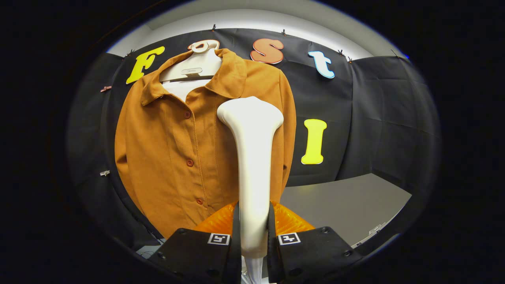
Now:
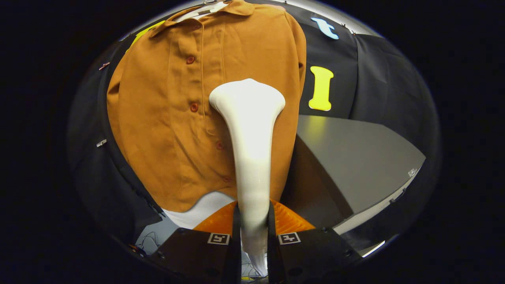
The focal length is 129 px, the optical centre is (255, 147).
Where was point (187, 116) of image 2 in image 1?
[193, 207]
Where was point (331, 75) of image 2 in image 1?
[324, 125]
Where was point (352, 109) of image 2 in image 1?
[345, 155]
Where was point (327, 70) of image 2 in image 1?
[320, 120]
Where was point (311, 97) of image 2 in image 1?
[304, 153]
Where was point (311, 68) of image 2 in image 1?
[305, 121]
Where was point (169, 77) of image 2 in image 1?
[173, 174]
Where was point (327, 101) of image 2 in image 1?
[319, 155]
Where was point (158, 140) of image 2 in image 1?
[171, 216]
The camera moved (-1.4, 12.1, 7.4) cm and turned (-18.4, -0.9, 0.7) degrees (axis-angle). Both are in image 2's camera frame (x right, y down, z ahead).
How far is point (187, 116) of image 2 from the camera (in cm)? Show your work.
Match in image 1: (193, 207)
Lens distortion: too large to triangulate
Depth by eye: about 17.6 cm
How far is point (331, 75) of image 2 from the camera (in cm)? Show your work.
Match in image 1: (324, 125)
Lens distortion: too large to triangulate
Depth by eye: about 54.3 cm
